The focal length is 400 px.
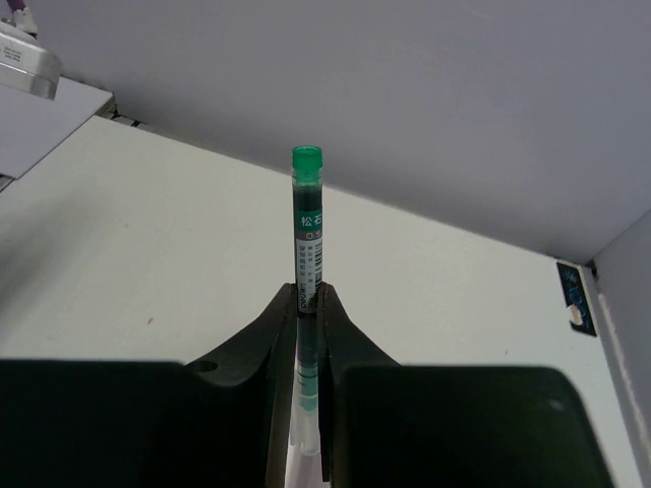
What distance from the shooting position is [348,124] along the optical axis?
0.52 m

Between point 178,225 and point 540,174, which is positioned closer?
point 178,225

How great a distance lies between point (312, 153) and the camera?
0.391ft

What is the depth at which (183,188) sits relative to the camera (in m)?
0.48

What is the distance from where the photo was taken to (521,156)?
50.0cm

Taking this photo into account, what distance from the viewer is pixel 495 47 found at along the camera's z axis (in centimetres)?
41.5

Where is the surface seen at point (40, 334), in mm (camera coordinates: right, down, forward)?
(-245, 73, 337)

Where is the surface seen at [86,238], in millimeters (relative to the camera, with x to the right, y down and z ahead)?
(-246, -12, 407)

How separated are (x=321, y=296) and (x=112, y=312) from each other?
306 millimetres

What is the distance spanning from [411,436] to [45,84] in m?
0.25

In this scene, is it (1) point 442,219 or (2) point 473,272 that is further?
(1) point 442,219

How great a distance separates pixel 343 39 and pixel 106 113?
1.128 feet

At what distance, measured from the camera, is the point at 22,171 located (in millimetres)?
435

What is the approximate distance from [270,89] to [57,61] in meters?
0.32

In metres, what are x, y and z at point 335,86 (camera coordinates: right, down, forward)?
(0.011, -0.198, 0.483)

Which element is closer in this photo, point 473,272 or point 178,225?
point 178,225

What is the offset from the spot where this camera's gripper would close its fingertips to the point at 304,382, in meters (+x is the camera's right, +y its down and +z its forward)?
(-0.002, 0.034, 0.003)

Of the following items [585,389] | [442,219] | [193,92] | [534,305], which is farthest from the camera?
[442,219]

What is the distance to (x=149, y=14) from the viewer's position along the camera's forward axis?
18.29 inches

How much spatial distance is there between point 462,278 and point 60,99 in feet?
1.87

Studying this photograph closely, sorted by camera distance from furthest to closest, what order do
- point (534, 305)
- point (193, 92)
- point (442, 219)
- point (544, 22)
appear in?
point (442, 219), point (193, 92), point (534, 305), point (544, 22)

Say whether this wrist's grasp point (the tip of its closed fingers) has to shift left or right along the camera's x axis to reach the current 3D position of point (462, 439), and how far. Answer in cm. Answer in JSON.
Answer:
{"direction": "right", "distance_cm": 1.7}

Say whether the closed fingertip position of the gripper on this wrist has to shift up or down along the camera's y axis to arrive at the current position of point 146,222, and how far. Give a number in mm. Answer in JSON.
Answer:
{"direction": "up", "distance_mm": 47}

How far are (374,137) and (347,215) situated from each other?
0.359ft

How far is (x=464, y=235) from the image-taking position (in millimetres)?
540

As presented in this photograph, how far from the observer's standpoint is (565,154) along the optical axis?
48.6 centimetres

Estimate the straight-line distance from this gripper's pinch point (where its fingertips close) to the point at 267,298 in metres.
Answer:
0.27
